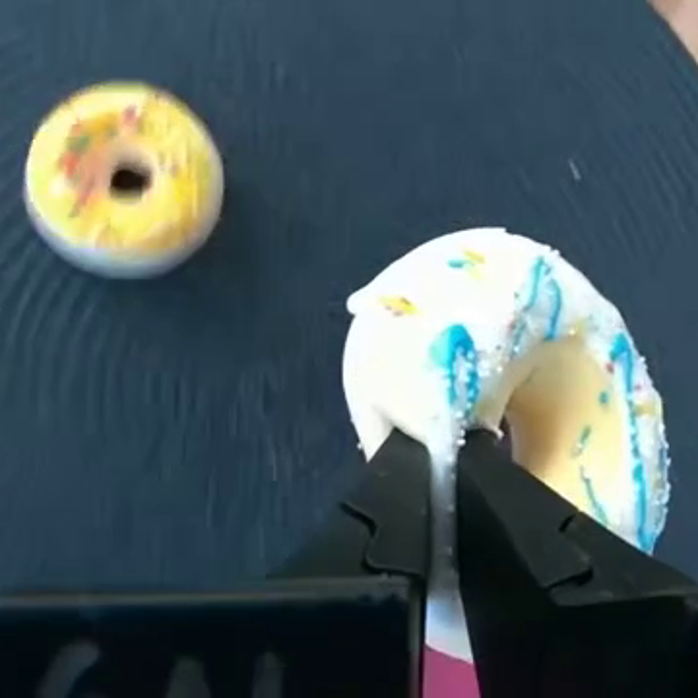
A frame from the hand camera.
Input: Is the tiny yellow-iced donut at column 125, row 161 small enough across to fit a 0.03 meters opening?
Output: no
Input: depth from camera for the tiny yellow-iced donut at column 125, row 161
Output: around 0.170 meters
